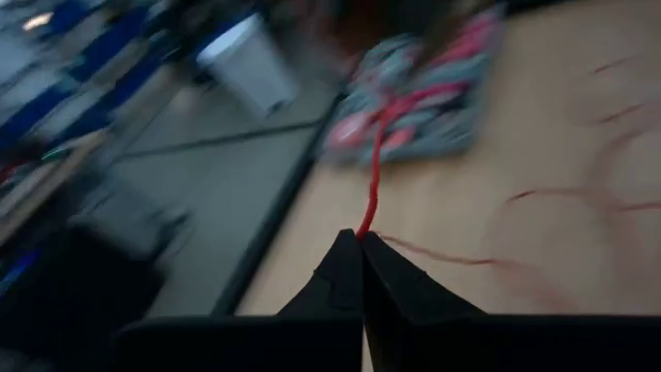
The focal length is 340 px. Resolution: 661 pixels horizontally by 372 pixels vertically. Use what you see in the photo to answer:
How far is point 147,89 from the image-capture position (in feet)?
13.624

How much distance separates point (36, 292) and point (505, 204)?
75.35 inches

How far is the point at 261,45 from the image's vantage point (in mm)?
2306

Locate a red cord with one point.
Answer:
[374,177]

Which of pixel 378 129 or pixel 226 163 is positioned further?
pixel 226 163

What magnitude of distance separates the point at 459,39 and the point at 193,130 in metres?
3.375

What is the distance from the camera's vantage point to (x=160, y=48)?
11.365 feet

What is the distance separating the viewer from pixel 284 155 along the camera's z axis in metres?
2.161

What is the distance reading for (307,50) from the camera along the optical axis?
310.3 centimetres

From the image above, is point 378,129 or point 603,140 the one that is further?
point 378,129

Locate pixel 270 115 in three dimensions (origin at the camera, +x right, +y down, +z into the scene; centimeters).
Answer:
(-50.1, -58.9, 267.6)

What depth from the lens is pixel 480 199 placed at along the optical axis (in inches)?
12.44

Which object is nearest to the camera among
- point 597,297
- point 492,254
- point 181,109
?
point 597,297

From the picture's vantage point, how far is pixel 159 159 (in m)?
3.435

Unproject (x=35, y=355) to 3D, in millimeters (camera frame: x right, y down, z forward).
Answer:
(-1285, 723, 1435)

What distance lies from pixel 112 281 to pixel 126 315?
0.666 ft

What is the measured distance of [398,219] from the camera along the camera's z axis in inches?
13.92

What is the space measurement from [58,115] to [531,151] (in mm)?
4893
